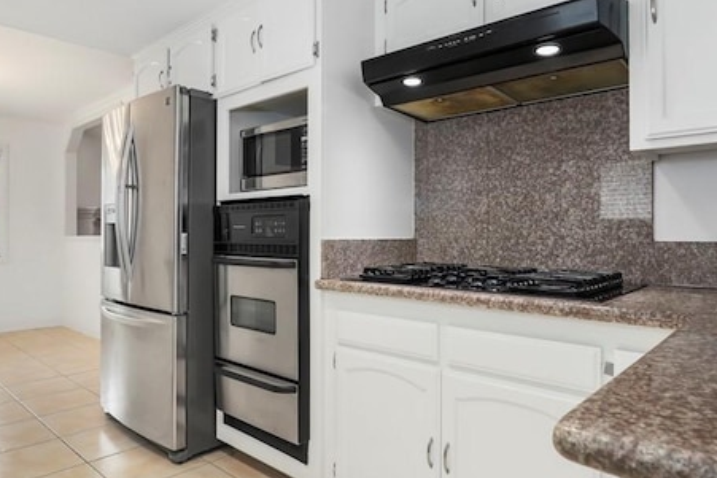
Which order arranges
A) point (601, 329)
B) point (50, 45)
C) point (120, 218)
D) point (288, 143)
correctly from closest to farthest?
point (601, 329) < point (288, 143) < point (120, 218) < point (50, 45)

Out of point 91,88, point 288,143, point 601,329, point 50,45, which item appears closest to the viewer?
point 601,329

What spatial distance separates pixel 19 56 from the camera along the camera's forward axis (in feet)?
11.9

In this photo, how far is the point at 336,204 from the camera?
2176 mm

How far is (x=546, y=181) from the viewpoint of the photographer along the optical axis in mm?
2163

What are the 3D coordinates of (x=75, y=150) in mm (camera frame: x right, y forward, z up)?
(-3214, 5778, 1012)

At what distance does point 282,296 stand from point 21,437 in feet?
5.94

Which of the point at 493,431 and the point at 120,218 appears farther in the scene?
the point at 120,218

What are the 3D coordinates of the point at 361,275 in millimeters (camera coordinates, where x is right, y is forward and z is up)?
(11, 2152, -150)

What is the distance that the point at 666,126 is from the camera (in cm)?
161

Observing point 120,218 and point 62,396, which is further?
point 62,396

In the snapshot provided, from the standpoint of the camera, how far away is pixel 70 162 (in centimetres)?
581

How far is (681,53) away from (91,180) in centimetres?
595

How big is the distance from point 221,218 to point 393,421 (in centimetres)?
129

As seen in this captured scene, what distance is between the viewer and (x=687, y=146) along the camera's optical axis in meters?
1.63

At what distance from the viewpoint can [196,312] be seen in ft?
8.19

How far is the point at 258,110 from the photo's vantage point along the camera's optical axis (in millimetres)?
2612

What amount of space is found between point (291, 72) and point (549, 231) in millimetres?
1267

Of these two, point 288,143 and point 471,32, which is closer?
point 471,32

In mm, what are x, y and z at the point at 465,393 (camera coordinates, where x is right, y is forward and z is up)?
(334, 1663, -486)

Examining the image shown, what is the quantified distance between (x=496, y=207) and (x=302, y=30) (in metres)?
1.12

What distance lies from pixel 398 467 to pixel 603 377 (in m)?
0.82

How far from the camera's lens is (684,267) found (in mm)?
1844
